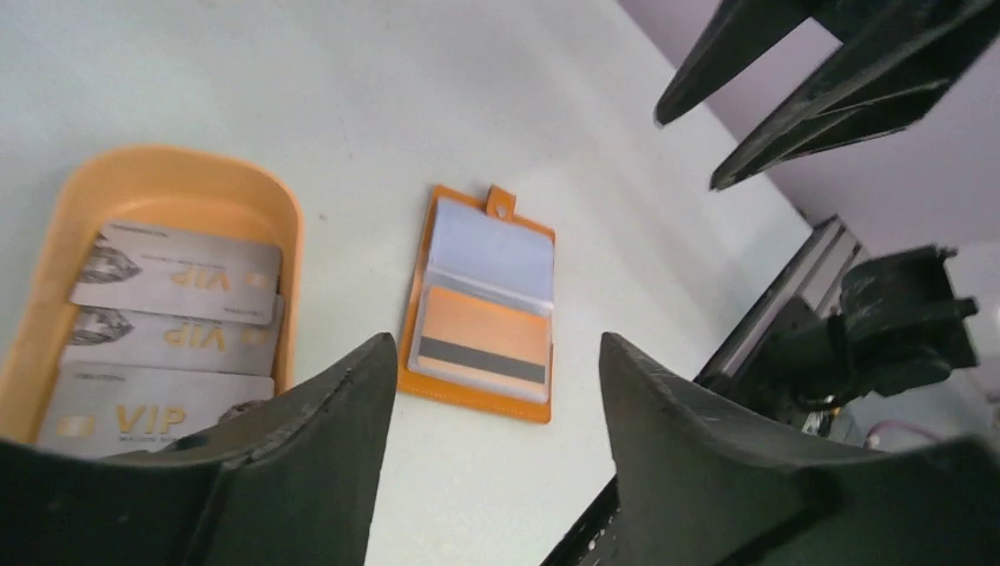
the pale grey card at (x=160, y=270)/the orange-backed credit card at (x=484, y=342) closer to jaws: the orange-backed credit card
